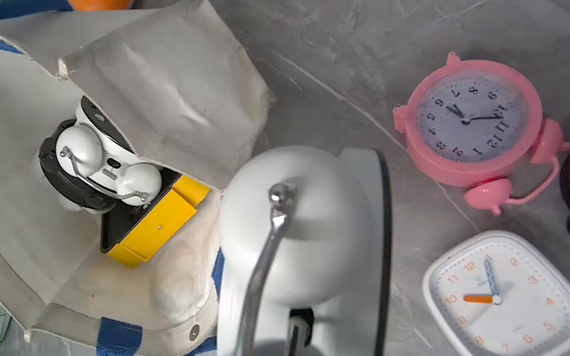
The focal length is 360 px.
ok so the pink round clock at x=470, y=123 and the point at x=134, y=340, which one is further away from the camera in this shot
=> Probably the pink round clock at x=470, y=123.
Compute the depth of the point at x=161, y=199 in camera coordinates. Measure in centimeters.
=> 33.5 cm from the camera.
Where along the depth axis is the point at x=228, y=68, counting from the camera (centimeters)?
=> Looks like 29.5 cm.
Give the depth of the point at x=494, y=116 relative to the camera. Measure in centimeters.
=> Depth: 36.4 cm.
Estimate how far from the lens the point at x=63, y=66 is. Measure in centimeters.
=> The camera is 18.8 cm from the point at x=63, y=66.
